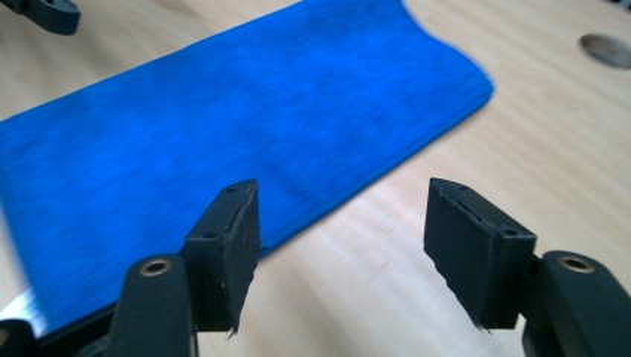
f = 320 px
Prompt: Compare the spot at pixel [116, 249] with the spot at pixel [207, 316]: which one is closer to the camera?
Response: spot at pixel [207, 316]

Prompt: Tell me how much more distant the towel at pixel [222, 127] is than the spot at pixel [593, 319]. Give it in cm.
Response: 14.8

Prompt: I'd like the distance from the camera to the spot at pixel [561, 180]. Give it in cm.
Response: 19.9

Prompt: the spot at pixel [597, 243] further from lens than the spot at pixel [604, 76]
Write 1 for yes and 0 for no.
Response: 0

Prompt: So is the spot at pixel [332, 195] further from the camera than 40 cm, would you say? Write 1 for yes and 0 for no.
Response: 0

Prompt: Between the spot at pixel [207, 316] and the towel at pixel [222, 127], what's the distance? Give it in cm.
Response: 14.5

Prompt: what's the real distance the spot at pixel [116, 249] to the spot at pixel [593, 319]
Give it in cm.
Response: 17.5

